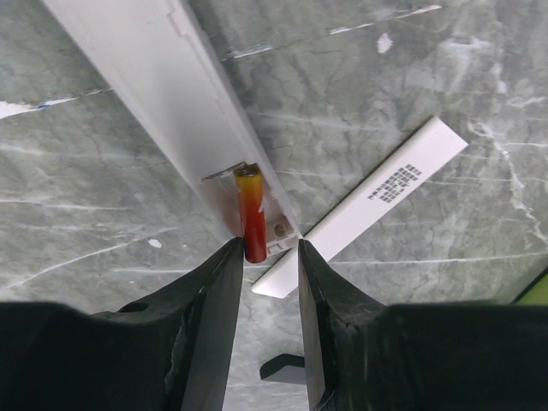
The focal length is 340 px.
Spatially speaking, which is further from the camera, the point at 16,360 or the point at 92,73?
the point at 92,73

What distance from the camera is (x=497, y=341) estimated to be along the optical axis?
0.031 meters

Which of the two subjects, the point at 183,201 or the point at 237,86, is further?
the point at 183,201

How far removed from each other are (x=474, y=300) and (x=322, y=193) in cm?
24.2

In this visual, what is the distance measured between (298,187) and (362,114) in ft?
0.153

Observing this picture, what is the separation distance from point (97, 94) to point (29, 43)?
0.074 ft

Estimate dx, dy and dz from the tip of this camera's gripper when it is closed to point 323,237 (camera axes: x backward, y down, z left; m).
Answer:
(-0.046, 0.001, -0.030)

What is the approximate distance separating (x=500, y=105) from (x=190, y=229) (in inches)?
6.41

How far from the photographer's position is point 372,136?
0.155 m

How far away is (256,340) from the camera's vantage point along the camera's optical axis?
289mm

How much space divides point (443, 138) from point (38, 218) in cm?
19.0

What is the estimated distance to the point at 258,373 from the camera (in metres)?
0.348

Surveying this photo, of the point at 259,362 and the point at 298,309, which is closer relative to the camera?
the point at 298,309

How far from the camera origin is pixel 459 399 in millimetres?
29

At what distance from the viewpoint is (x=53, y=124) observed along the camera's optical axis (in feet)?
0.401

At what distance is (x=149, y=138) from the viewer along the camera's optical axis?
0.439 ft

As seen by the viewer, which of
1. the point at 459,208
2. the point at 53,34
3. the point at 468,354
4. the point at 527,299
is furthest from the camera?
the point at 527,299

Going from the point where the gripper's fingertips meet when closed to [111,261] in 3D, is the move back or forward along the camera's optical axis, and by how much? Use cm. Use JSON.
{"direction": "forward", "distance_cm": 3.2}

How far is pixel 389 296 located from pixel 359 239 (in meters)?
0.096

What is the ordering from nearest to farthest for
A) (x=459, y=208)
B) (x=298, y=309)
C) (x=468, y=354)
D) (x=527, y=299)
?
(x=468, y=354), (x=459, y=208), (x=298, y=309), (x=527, y=299)

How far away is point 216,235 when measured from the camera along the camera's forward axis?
183 mm

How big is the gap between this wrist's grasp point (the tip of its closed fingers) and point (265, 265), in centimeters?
6.5

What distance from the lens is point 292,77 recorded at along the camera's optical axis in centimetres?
12.7

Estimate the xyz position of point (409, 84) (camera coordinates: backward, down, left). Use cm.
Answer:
(-13.9, -5.0, -5.4)

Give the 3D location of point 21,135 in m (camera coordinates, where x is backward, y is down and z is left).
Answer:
(-0.123, -0.025, 0.095)

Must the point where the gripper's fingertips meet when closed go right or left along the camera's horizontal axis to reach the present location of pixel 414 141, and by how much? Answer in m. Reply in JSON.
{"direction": "right", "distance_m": 0.068}

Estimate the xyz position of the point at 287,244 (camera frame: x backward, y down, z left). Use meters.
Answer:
(-0.148, 0.018, -0.003)
